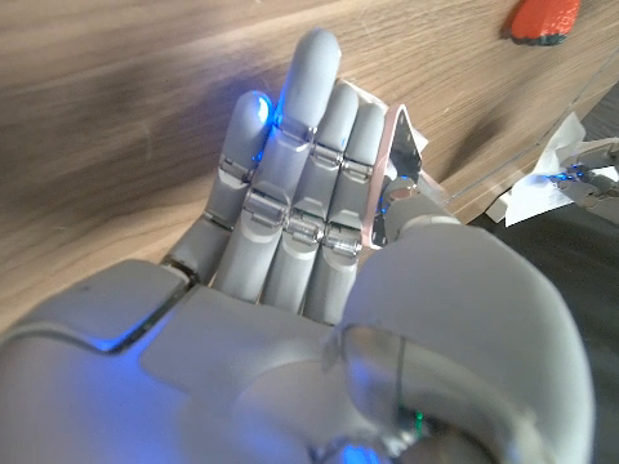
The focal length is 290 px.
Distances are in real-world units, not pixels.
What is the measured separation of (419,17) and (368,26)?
0.04 metres

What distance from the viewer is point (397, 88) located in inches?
9.22

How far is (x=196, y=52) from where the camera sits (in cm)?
13.1

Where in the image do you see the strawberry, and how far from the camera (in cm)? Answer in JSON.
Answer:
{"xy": [543, 17], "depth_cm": 23.3}

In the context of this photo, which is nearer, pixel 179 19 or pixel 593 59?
pixel 179 19

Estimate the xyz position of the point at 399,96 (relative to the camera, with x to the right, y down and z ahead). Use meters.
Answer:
(0.073, -0.103, 0.242)

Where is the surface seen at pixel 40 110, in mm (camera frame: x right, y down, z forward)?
(-107, -45, 112)

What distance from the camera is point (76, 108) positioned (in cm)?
11.8

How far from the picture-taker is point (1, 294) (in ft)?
0.51

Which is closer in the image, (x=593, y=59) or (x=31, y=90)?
(x=31, y=90)

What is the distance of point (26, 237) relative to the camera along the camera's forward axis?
0.467ft

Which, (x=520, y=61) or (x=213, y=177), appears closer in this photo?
(x=213, y=177)

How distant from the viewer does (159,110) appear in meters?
0.14

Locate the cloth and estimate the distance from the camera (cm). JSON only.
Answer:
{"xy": [543, 197], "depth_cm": 37.0}

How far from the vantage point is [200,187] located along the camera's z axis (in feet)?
0.61

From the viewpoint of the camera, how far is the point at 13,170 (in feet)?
0.39

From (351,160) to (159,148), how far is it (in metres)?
0.10

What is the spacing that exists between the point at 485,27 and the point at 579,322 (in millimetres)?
764

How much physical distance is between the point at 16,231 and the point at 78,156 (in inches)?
1.95
